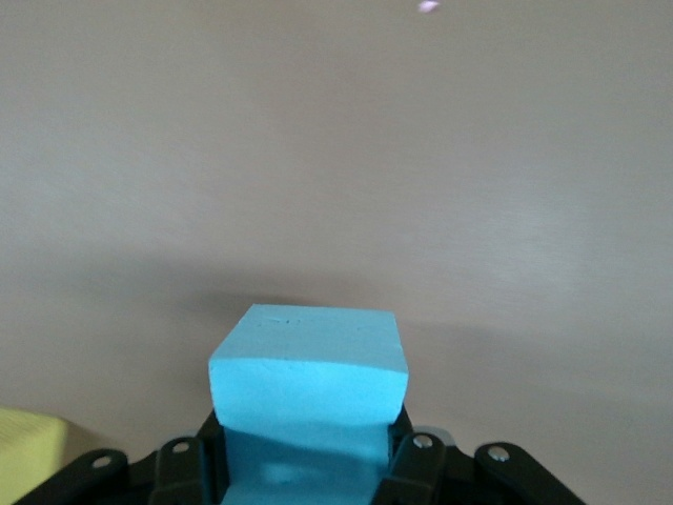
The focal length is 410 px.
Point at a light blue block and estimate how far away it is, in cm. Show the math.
Location: (309, 379)
Edges: (213, 405), (401, 405)
Size in pixels = 401 - 213 = 188 px
Real size ~ 5.8 cm
Distance = focal length * real size / size in pixels = 410 * 5.8 / 188 = 12.6 cm
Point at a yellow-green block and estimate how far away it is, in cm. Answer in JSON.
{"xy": [32, 437], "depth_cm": 28.4}
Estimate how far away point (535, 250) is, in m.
0.277
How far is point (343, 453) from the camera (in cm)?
12.6
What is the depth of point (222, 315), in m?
0.294
